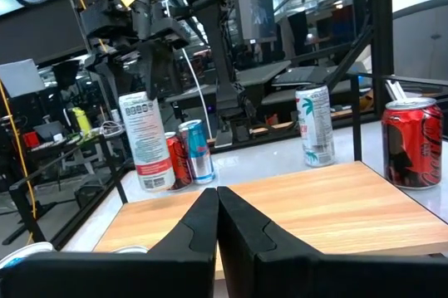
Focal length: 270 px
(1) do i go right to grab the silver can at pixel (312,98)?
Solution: Yes
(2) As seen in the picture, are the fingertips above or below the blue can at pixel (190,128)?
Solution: Below
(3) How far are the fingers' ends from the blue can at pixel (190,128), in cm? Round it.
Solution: 44cm
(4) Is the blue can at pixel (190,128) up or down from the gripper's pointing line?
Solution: Down
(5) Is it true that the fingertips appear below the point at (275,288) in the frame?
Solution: No
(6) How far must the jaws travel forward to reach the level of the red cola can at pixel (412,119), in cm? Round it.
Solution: 25cm
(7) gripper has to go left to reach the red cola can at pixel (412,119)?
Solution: No
